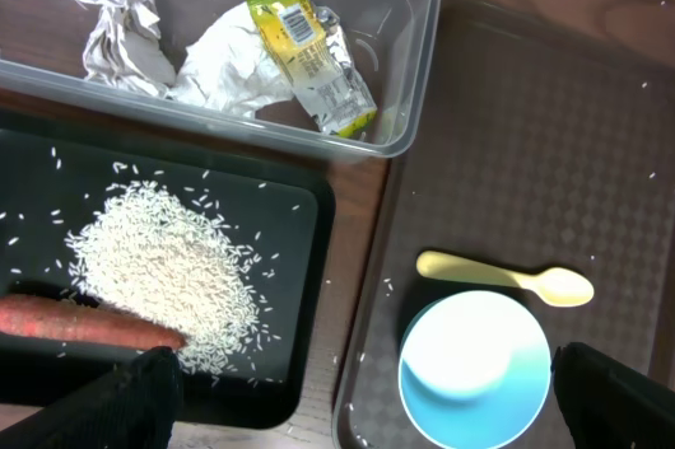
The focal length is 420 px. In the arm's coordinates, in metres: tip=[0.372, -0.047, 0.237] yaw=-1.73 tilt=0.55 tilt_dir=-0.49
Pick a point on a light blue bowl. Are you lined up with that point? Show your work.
Light blue bowl: pixel (476, 355)
Going straight down, the gripper lands at: (304, 279)
Error right in the picture ≈ 0.144 m
Error up in the picture ≈ -0.064 m
Picture right, in the arm's axes = (cos(yaw), sin(yaw)) = (cos(-1.73), sin(-1.73)) = (-0.159, -0.987)
Picture up, in the arm's axes = (-sin(yaw), cos(yaw)) = (0.987, -0.159)
Move = error right · picture right + error up · picture up = 0.144 · (-0.159, -0.987) + (-0.064) · (0.987, -0.159) = (-0.086, -0.132) m
Target = tip + move = (0.372, -0.047) + (-0.086, -0.132) = (0.286, -0.179) m
Length of the move = √((-0.086)² + (-0.132)²) = 0.158 m
Lined up (within 0.02 m)? 0.158 ≥ 0.02, so no
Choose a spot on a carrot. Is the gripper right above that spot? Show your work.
Carrot: pixel (21, 314)
Going straight down, the gripper lands at: (304, 279)
Error right in the picture ≈ -0.194 m
Error up in the picture ≈ -0.022 m
Picture right, in the arm's axes = (cos(yaw), sin(yaw)) = (cos(-1.73), sin(-1.73)) = (-0.159, -0.987)
Picture up, in the arm's axes = (-sin(yaw), cos(yaw)) = (0.987, -0.159)
Move = error right · picture right + error up · picture up = -0.194 · (-0.159, -0.987) + (-0.022) · (0.987, -0.159) = (0.009, 0.195) m
Target = tip + move = (0.372, -0.047) + (0.009, 0.195) = (0.381, 0.148) m
Length of the move = √(0.009² + 0.195²) = 0.195 m
Lined up (within 0.02 m)? 0.195 ≥ 0.02, so no
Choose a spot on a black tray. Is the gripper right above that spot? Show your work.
Black tray: pixel (14, 373)
Going straight down, the gripper lands at: (304, 279)
Error right in the picture ≈ -0.207 m
Error up in the picture ≈ -0.067 m
Picture right, in the arm's axes = (cos(yaw), sin(yaw)) = (cos(-1.73), sin(-1.73)) = (-0.159, -0.987)
Picture up, in the arm's axes = (-sin(yaw), cos(yaw)) = (0.987, -0.159)
Move = error right · picture right + error up · picture up = -0.207 · (-0.159, -0.987) + (-0.067) · (0.987, -0.159) = (-0.033, 0.215) m
Target = tip + move = (0.372, -0.047) + (-0.033, 0.215) = (0.339, 0.168) m
Length of the move = √((-0.033)² + 0.215²) = 0.218 m
Lined up (within 0.02 m)? 0.218 ≥ 0.02, so no
